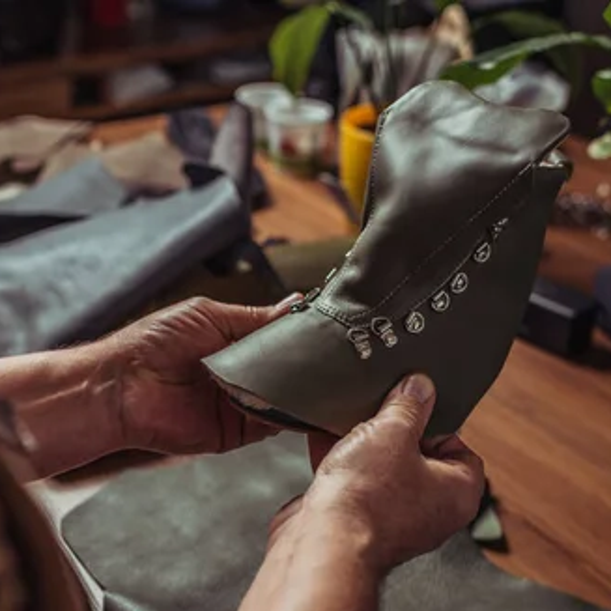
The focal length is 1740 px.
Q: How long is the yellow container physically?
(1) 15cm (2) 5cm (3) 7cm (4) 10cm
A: 4
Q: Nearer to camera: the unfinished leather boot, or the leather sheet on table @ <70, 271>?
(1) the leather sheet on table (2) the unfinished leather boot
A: 2
